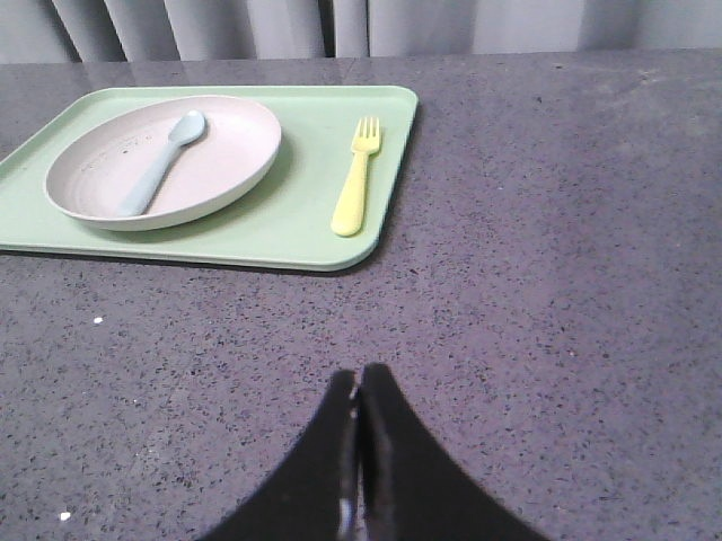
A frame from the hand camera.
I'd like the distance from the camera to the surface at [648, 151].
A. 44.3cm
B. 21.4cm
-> A
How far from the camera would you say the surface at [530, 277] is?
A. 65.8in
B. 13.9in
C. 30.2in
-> B
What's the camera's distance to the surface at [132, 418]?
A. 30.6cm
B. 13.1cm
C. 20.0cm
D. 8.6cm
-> A
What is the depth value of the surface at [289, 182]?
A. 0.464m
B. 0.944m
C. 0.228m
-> A
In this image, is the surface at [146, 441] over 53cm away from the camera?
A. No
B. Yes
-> A
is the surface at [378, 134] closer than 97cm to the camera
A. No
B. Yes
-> B
